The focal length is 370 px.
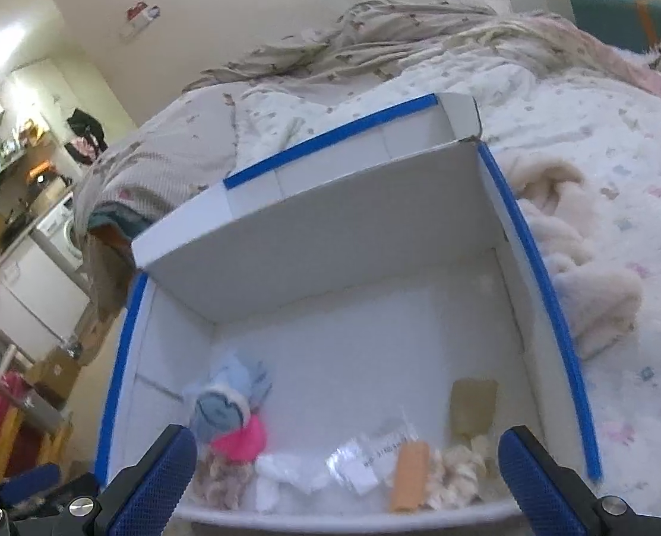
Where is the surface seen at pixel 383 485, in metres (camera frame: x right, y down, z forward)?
(0.038, 0.158, 0.230)

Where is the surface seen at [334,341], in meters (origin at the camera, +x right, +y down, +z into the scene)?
(0.003, 0.069, 0.338)

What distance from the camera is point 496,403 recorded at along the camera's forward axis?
0.777 feet

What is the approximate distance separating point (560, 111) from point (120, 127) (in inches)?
153.71

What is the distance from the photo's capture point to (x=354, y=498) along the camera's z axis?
0.236 meters

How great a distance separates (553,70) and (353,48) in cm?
77.8

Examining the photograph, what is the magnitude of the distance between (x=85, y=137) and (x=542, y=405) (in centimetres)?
375.4

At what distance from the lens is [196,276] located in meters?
0.357

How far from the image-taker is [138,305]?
328 mm

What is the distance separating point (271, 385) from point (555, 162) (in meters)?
0.394

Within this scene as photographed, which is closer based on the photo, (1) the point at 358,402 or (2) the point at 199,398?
(2) the point at 199,398

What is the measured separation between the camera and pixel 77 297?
2414 millimetres

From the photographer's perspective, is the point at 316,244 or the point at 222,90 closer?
the point at 316,244

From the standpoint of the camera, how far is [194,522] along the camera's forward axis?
0.271 meters

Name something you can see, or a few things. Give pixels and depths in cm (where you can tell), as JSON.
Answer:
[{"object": "pink ball", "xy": [243, 440], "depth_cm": 28.7}, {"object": "cream fluffy blanket", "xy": [585, 271], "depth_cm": 23.3}, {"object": "clear plastic bag", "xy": [377, 452]}, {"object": "orange roll", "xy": [408, 475], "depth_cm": 20.7}, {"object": "light blue soft toy", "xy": [228, 395], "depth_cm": 25.9}, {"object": "beige scrunchie", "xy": [457, 475], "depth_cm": 19.5}]

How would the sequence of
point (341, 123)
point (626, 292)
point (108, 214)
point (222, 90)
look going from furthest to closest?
point (222, 90)
point (341, 123)
point (108, 214)
point (626, 292)

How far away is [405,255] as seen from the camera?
33.2 centimetres

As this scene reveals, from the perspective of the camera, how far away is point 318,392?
311 millimetres
